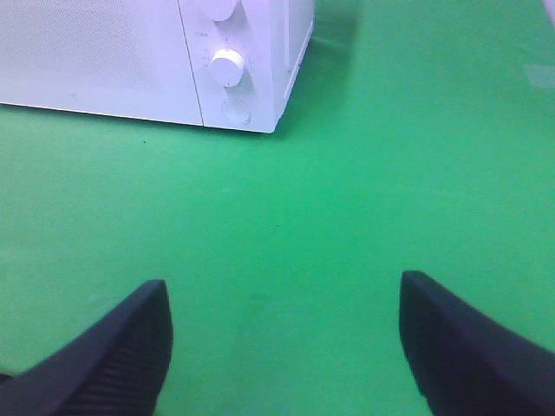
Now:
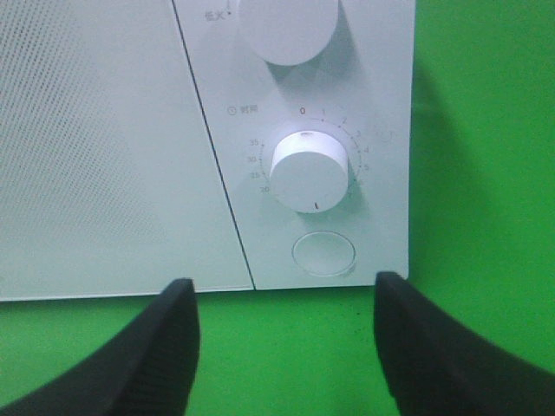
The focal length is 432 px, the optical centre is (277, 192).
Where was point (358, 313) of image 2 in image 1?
[250, 144]
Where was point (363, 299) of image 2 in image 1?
[255, 139]
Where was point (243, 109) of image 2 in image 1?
[201, 34]
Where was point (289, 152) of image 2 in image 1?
[218, 57]
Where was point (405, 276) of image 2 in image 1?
[273, 129]
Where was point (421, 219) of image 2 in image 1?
[303, 109]
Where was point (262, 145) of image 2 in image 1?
[208, 51]
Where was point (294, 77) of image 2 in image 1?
[222, 24]
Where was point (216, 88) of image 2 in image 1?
[190, 22]
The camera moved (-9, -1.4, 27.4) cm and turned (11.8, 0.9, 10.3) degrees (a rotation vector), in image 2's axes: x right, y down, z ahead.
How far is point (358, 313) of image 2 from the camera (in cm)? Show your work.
Same point in image 1: (250, 144)
Lens distortion: small
Corrected for the turn = (250, 144) rotated by (-11.8, -0.9, -10.3) degrees = (243, 239)
Disparity in x = 243 - 358 = -115 px
Pixels from centre = 243 - 277 = -34 px
Depth = (focal length · move right - pixels from centre · move ahead) / disparity = (432 · (-9) - (-34) · 27.4) / (-115) = (-3888 - (-931.6)) / (-115) = -2956.4 / (-115) = 25.7 cm
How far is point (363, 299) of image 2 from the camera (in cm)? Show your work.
Same point in image 1: (255, 139)
Lens distortion: small
Corrected for the turn = (255, 139) rotated by (-11.8, -0.9, -10.3) degrees = (247, 233)
Disparity in x = 247 - 363 = -116 px
Pixels from centre = 247 - 277 = -30 px
Depth = (focal length · move right - pixels from centre · move ahead) / disparity = (432 · (-9) - (-30) · 27.4) / (-116) = (-3888 - (-822)) / (-116) = -3066 / (-116) = 26.4 cm
